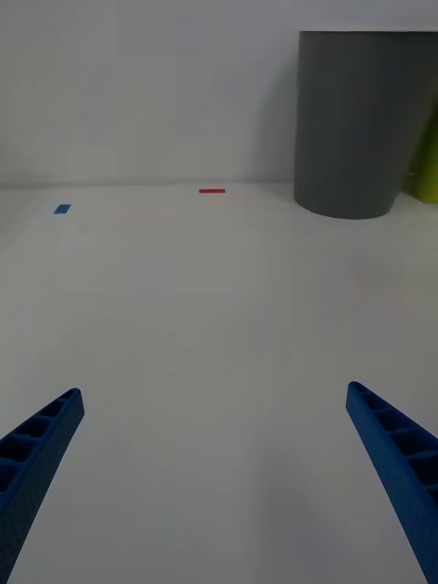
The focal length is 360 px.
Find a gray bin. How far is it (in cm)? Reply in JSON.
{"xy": [360, 124], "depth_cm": 44.5}
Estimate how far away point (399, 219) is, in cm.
52.7
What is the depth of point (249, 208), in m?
0.557
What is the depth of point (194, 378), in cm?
28.1
